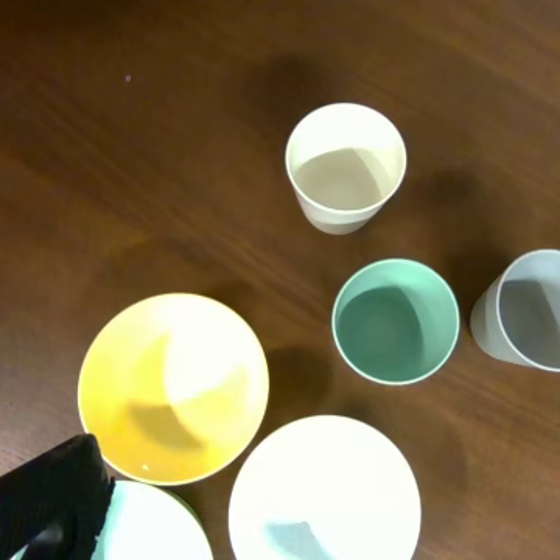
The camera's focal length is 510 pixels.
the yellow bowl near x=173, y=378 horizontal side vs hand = left
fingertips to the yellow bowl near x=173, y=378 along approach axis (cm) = 22.7
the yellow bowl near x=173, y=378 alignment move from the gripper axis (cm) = left by 13.0 / down by 15.3
